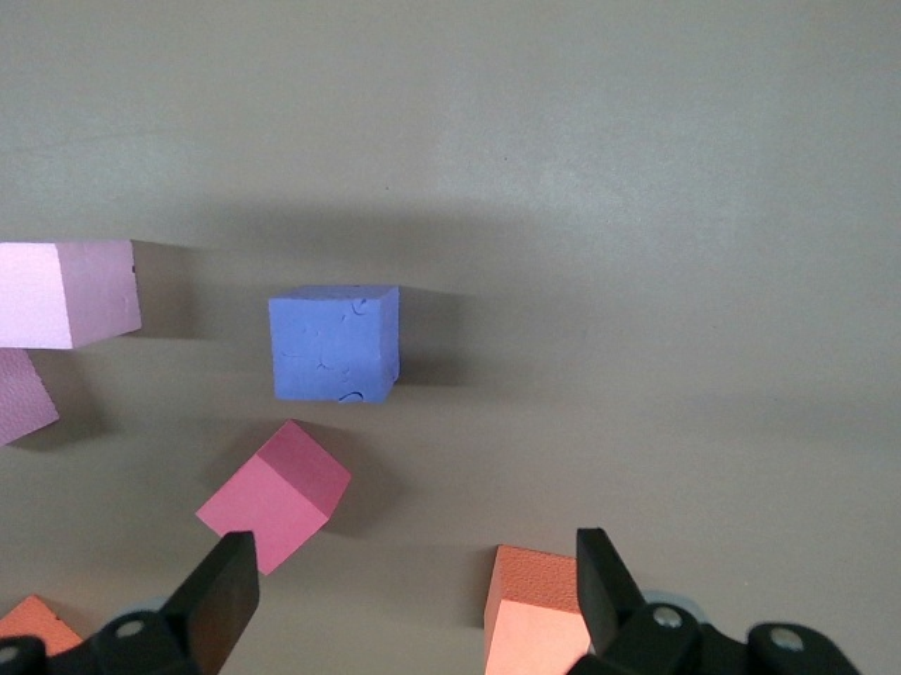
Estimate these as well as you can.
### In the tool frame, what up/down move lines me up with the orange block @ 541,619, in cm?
13.0 centimetres down

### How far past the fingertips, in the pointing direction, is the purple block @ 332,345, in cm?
14.3 centimetres

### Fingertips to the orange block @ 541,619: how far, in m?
0.212 metres

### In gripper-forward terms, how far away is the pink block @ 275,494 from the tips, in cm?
15.5 centimetres

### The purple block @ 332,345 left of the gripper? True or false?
True

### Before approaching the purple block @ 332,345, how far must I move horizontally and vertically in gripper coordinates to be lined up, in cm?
5.4 centimetres left, 4.1 centimetres up

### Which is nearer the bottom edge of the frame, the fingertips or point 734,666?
Point 734,666

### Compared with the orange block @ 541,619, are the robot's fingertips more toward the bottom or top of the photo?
Top

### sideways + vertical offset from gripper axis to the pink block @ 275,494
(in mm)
94 millimetres left, 51 millimetres down

